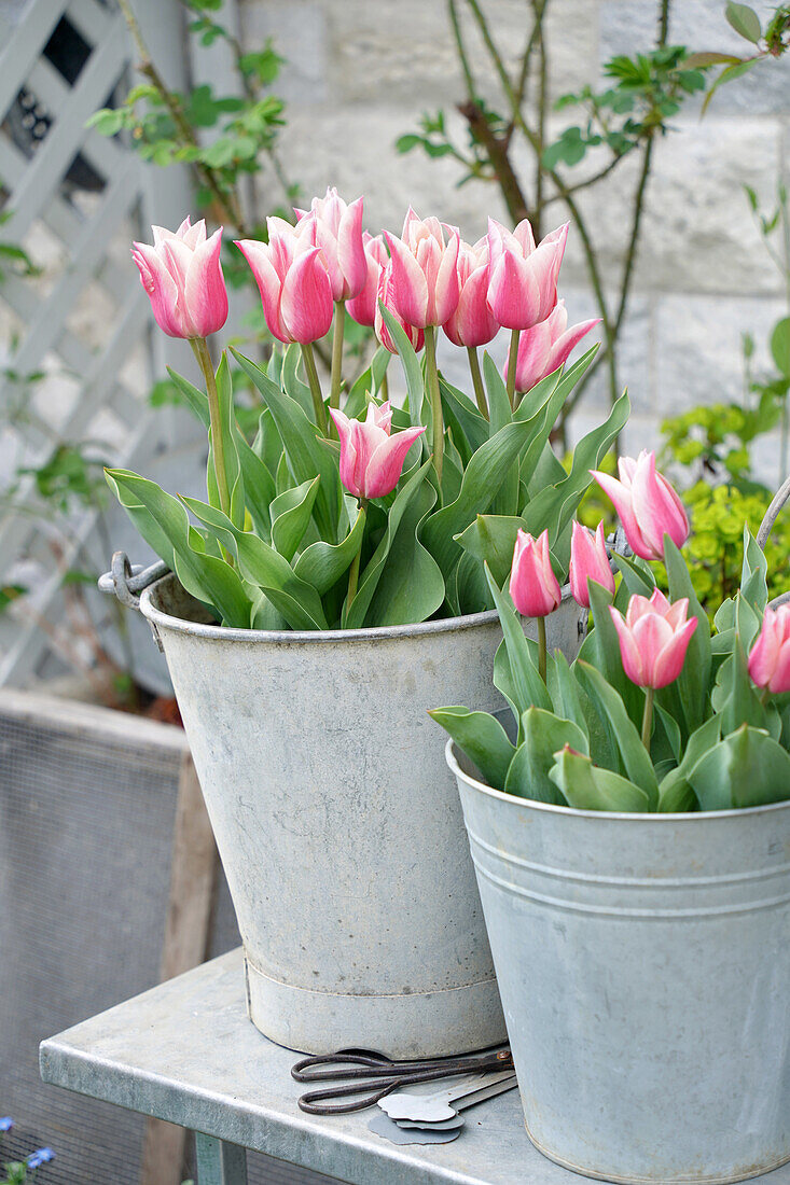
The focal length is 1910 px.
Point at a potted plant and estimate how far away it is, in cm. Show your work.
Pixel: (357, 605)
Endpoints: (340, 1044), (357, 203)
Size in the image = √((357 - 340)² + (1044 - 203)²) = 841 px
True size ≈ 53.6 cm
Depth = focal length × true size / size in the image = 1910 × 53.6 / 841 = 121.7 cm
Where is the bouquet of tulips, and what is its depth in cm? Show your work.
Pixel: (366, 454)
Endpoints: (178, 575), (566, 234)
Size in the image = √((566 - 178)² + (575 - 234)²) = 517 px
True size ≈ 32.9 cm
Depth = focal length × true size / size in the image = 1910 × 32.9 / 517 = 121.5 cm
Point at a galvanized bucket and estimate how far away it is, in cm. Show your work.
Pixel: (343, 821)
Endpoints: (296, 632), (403, 1056)
Size in the image = √((403 - 296)² + (1056 - 632)²) = 437 px
True size ≈ 27.8 cm
Depth = focal length × true size / size in the image = 1910 × 27.8 / 437 = 121.5 cm
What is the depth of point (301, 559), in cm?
118.7
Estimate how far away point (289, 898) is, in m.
1.237
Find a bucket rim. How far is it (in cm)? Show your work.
Pixel: (307, 632)
Endpoints: (143, 615), (581, 612)
Size in the image = √((581 - 143)² + (615 - 612)²) = 438 px
True size ≈ 26.9 cm
Depth = focal length × true size / size in the image = 1910 × 26.9 / 438 = 117.3 cm
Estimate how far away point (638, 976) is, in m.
1.065
